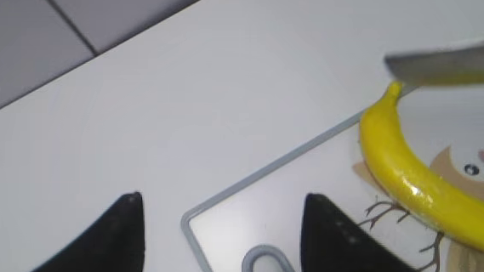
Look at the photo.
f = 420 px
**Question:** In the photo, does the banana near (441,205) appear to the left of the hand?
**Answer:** no

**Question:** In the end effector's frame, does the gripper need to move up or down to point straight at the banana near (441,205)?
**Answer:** down

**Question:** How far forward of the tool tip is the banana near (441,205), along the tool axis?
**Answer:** around 16.7 cm

